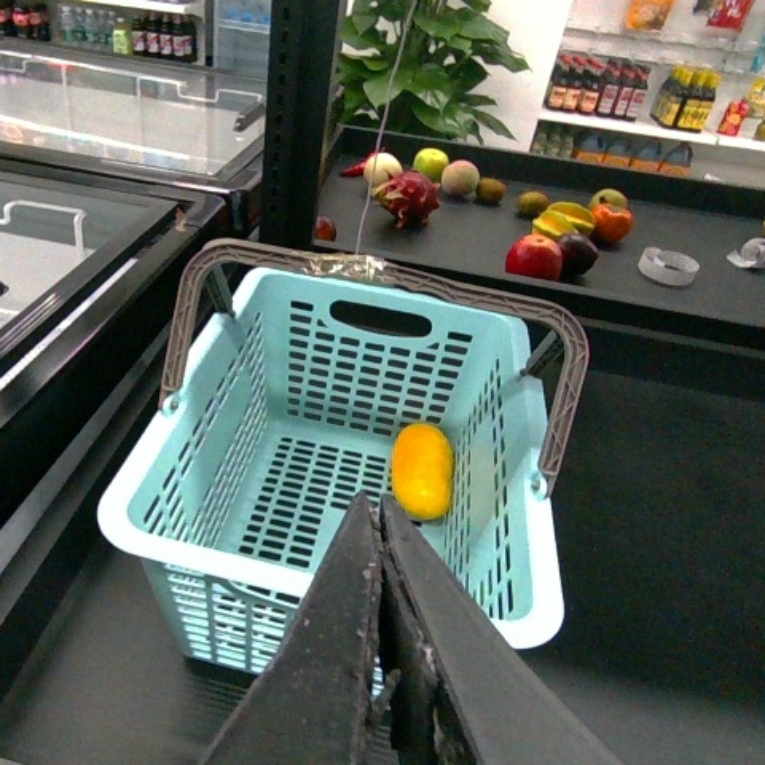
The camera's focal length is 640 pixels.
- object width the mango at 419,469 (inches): 2.5
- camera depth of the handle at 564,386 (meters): 0.422
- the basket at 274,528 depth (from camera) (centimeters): 63.4
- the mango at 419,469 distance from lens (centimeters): 64.7
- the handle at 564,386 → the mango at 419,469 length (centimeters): 24.7
